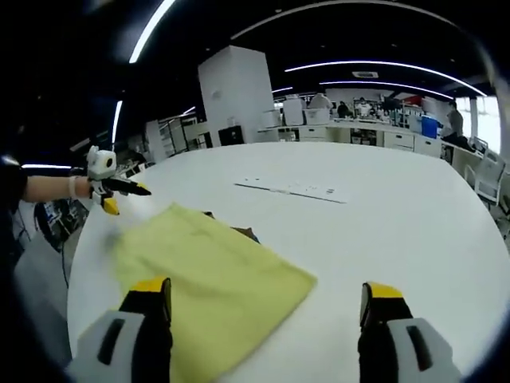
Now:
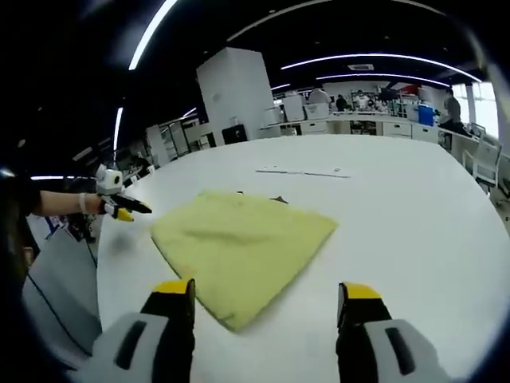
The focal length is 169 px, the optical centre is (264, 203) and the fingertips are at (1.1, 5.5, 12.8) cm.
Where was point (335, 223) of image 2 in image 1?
[312, 280]
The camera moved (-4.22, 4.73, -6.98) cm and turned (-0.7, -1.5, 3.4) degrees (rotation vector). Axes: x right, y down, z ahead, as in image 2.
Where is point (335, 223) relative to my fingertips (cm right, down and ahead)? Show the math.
Match in image 1: (312, 280)
Lens distortion: too large to triangulate
Depth by eye ≈ 23.0 cm
Right of the camera ≈ 10.3 cm
Down from the camera ≈ 2.9 cm
Offset = (right, down, depth) - fingertips = (10.3, 2.9, 23.0) - (1.1, 5.5, 12.8) = (9.2, -2.6, 10.2) cm
Between the fingers? no
